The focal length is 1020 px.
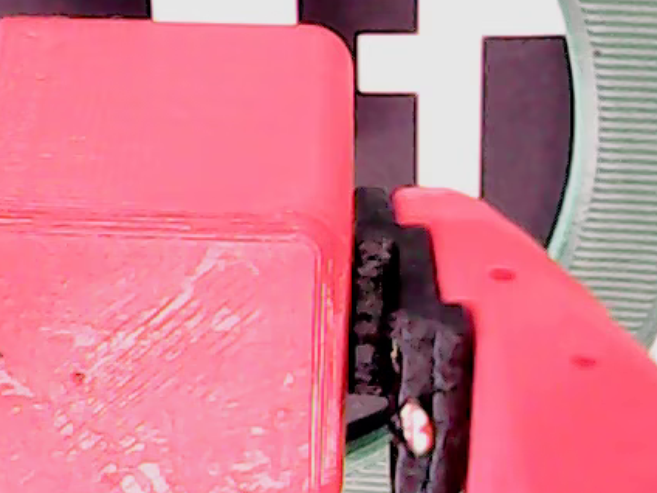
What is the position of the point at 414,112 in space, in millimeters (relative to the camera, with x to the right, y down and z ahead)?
(6, -9, 72)

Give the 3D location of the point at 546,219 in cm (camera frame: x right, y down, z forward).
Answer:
(1.6, -0.2, 7.4)

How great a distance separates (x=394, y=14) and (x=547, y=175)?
0.052 ft

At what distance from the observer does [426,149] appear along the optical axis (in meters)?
0.07

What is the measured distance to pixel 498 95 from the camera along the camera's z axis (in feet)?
0.23

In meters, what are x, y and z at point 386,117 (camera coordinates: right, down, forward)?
(0.004, -0.009, 0.072)

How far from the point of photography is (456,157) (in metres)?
0.07

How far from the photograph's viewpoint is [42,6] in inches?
2.74

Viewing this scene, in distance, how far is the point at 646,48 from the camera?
0.07 metres

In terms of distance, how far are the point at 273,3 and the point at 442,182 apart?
17 mm

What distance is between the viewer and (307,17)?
0.227ft

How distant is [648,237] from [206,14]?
0.04m

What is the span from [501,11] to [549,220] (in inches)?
0.62

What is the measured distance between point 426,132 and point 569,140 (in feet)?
0.03

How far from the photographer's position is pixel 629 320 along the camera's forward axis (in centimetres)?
7.4

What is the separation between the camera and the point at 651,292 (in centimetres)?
7.3

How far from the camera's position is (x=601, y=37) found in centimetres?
6.7
